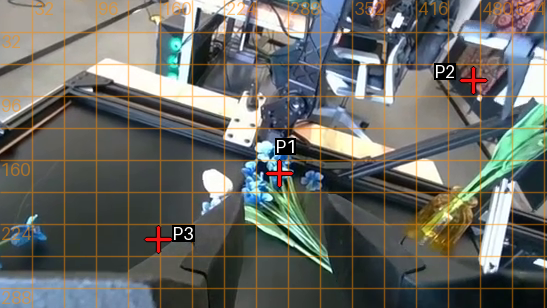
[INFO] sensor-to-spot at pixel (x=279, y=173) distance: 47 centimetres
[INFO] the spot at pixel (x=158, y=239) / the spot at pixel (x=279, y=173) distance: 19 centimetres
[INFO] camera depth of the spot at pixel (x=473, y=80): 322 centimetres
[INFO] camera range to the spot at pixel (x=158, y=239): 39 centimetres
